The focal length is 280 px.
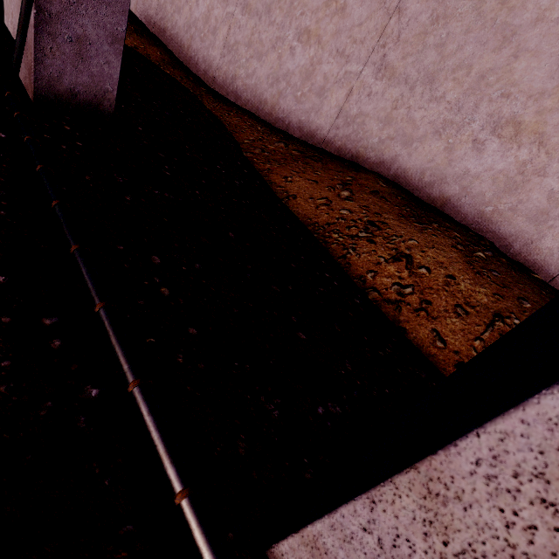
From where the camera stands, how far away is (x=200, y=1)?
714 cm

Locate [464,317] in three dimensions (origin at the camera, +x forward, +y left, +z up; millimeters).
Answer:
(2391, -1580, -325)

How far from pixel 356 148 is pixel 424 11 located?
189cm

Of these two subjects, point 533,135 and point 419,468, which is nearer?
point 419,468

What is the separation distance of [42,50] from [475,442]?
11.3 ft

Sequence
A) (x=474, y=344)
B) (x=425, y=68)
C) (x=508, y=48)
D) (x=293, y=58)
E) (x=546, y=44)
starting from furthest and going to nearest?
(x=293, y=58)
(x=425, y=68)
(x=508, y=48)
(x=546, y=44)
(x=474, y=344)

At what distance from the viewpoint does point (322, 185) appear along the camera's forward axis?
3.75m

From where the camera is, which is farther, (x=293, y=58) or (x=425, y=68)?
(x=293, y=58)

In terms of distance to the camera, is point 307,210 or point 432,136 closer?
point 307,210

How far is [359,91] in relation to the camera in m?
4.67

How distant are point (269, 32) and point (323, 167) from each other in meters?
3.78

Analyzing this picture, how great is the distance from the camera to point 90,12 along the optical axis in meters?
2.19

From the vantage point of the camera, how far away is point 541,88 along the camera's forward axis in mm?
3252

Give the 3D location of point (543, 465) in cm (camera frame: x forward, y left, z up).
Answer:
(39, -37, -26)

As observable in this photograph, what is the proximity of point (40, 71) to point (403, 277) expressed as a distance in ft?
11.6

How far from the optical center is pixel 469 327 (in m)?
2.33

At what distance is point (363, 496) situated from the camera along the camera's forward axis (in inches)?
23.1

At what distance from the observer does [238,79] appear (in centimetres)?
651

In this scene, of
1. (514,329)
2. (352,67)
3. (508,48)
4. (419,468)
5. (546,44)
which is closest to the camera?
(419,468)

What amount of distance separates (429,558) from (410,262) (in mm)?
2557

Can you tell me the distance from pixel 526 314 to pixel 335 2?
5.70 m

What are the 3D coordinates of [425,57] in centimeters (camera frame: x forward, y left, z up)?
(399, -209, 317)

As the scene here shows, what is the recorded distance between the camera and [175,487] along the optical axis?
75cm
